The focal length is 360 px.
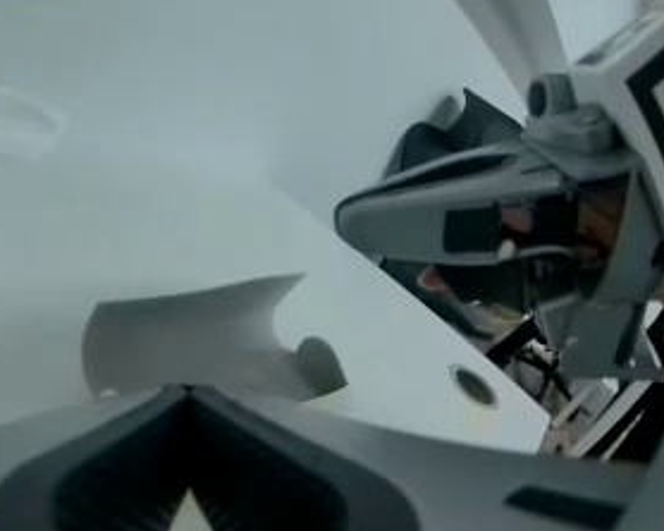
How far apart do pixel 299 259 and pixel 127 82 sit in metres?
0.35

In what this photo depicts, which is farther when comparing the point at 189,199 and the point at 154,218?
the point at 189,199

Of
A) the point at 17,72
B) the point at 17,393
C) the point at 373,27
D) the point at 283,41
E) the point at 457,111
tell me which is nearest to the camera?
the point at 17,393

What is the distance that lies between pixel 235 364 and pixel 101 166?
338 millimetres

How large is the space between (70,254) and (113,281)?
0.04m

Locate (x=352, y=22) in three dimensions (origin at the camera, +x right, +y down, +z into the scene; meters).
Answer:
(0.067, -0.453, 0.619)

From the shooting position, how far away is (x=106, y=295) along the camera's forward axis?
230 mm

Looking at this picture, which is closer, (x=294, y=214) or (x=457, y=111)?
(x=294, y=214)

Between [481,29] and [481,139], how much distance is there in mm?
312

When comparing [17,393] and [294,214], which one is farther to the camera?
[294,214]

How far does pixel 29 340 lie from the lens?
0.16 metres

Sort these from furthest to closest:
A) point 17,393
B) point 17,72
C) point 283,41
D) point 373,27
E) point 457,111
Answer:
1. point 457,111
2. point 373,27
3. point 283,41
4. point 17,72
5. point 17,393

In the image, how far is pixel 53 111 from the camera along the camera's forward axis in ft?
1.14

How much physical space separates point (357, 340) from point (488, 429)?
158 mm

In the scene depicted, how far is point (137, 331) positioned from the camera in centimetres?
18.9

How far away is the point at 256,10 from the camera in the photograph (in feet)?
1.55

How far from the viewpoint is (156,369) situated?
0.20m

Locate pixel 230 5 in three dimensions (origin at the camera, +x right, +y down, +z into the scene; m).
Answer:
(-0.125, -0.386, 0.440)

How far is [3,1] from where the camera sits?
0.23 meters

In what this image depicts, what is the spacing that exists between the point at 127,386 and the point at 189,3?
494 mm

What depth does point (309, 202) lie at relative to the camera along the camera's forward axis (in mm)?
852

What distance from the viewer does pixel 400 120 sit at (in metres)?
0.91

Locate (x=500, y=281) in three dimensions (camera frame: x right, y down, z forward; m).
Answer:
(0.081, 0.008, 0.181)
